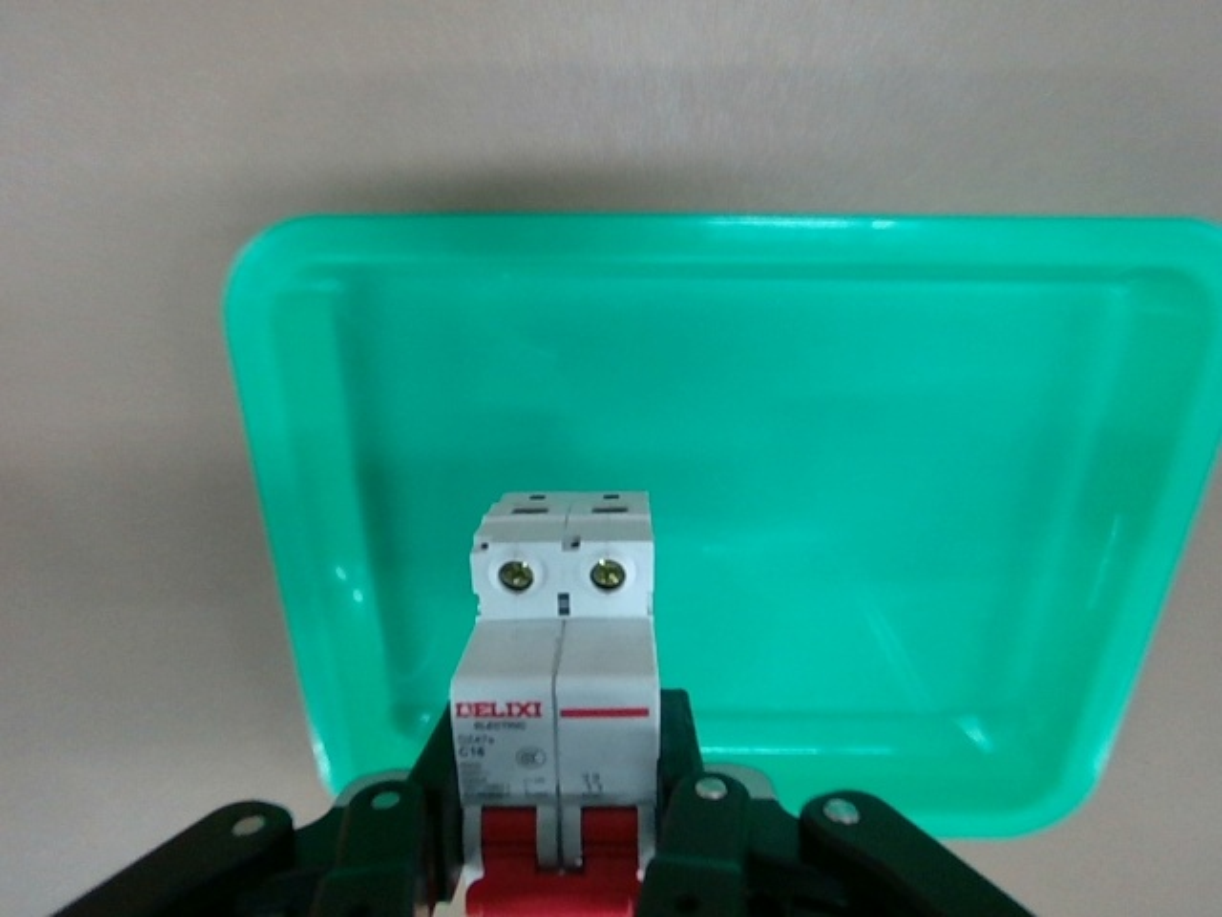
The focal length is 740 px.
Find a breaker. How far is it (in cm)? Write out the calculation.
Pixel: (564, 669)
Endpoints: (453, 681), (659, 681)
Span in the image = 659 - 453 = 206 px
True span ≈ 3.6 cm
Depth = focal length × true span / span in the image = 740 × 3.6 / 206 = 12.9 cm
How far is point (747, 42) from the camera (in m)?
0.23
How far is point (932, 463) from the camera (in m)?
0.28
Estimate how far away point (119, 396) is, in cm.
27.6
